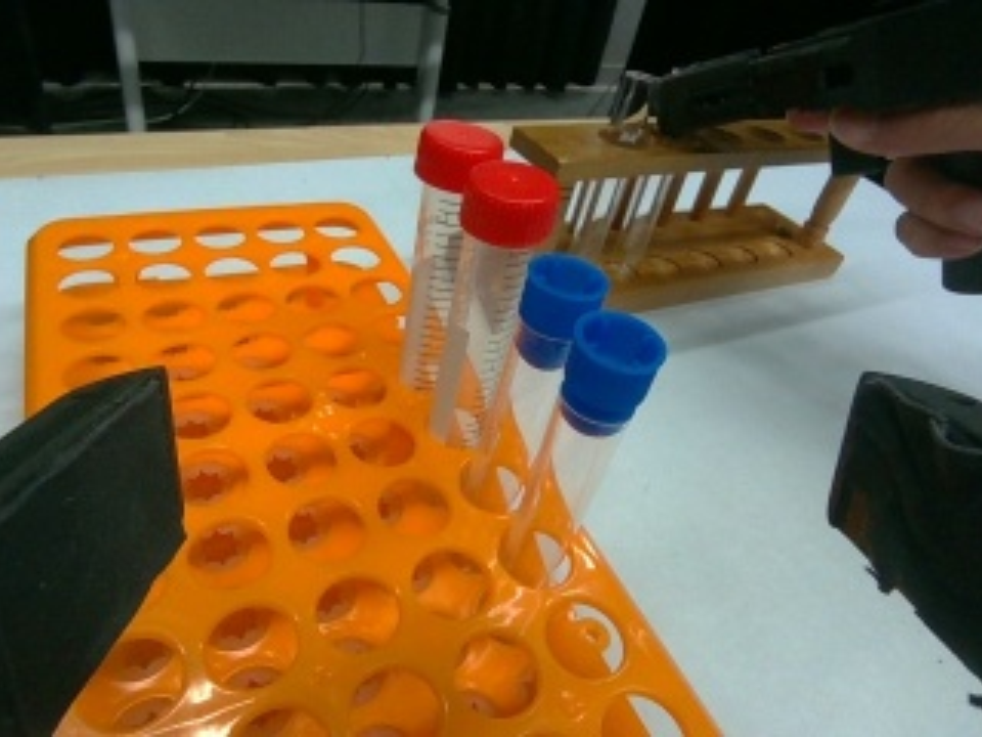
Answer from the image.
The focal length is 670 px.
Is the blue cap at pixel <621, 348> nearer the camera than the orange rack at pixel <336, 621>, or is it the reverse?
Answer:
the blue cap
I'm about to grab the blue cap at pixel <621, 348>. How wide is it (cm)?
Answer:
1.4 cm
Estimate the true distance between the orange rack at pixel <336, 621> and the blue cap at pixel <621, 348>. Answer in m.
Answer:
0.085 m
